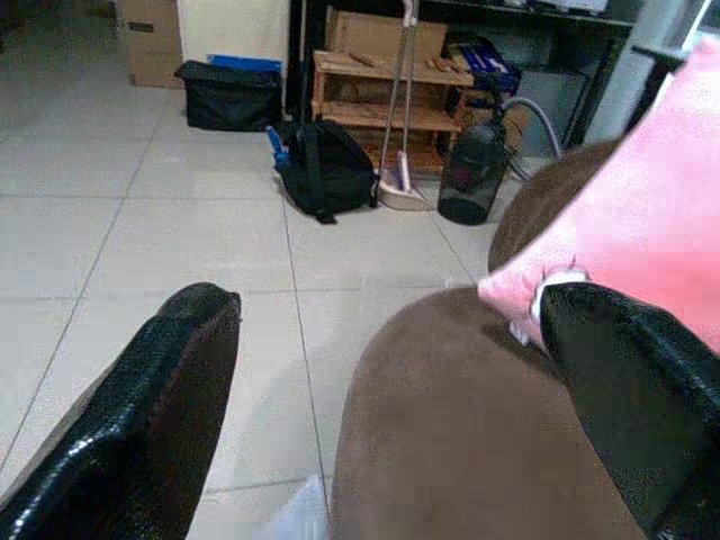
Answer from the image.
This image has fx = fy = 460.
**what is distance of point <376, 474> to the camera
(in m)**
0.438 metres.

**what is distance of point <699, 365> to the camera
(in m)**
0.064 metres.

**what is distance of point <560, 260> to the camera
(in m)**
0.510 metres.

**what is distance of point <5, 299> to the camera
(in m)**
1.064 metres.

